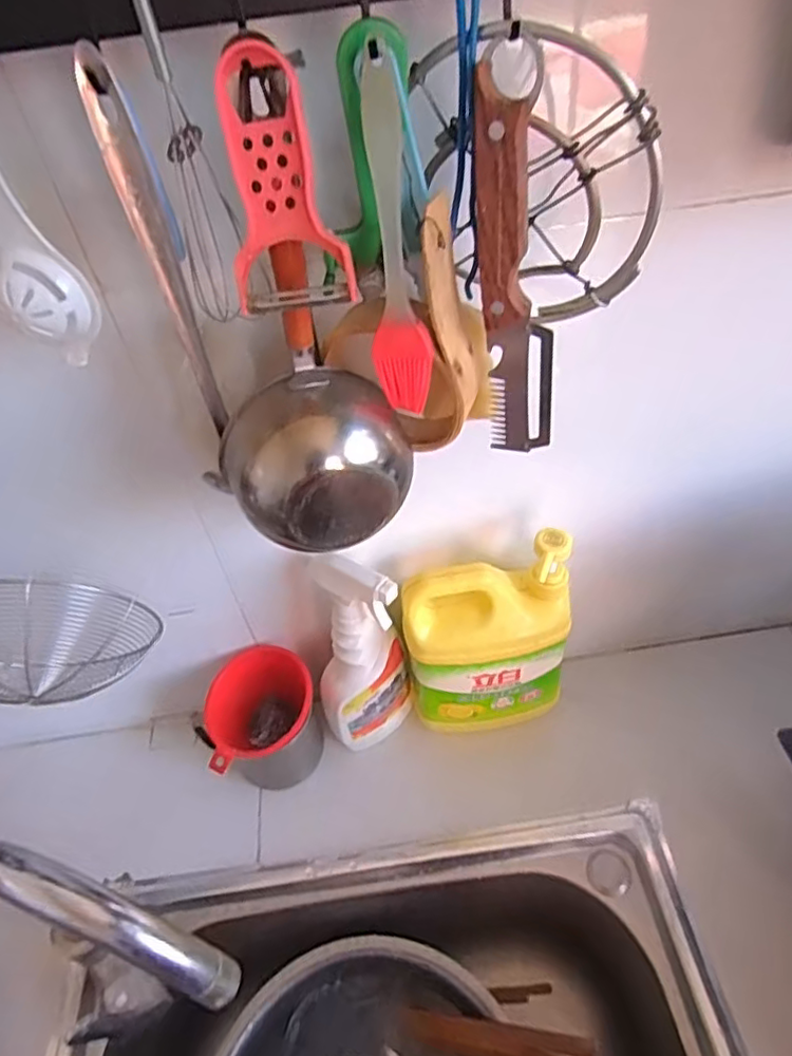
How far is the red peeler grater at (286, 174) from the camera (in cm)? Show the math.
Opposite edges: (221, 53), (251, 312)
Actual span parallel to the image plane ~ 11.1 cm
Span in the image = sqrt((251 - 221)**2 + (312 - 53)**2) = 261 px
Focal length ~ 640 px
Depth = focal length * actual span / span in the image = 640 * 11.1 / 261 = 27.2 cm
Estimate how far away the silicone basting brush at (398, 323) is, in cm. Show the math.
Opposite edges: (386, 52), (403, 415)
Actual span parallel to the image plane ~ 17.2 cm
Span in the image = sqrt((403 - 386)**2 + (415 - 52)**2) = 363 px
Depth = focal length * actual span / span in the image = 640 * 17.2 / 363 = 30.3 cm
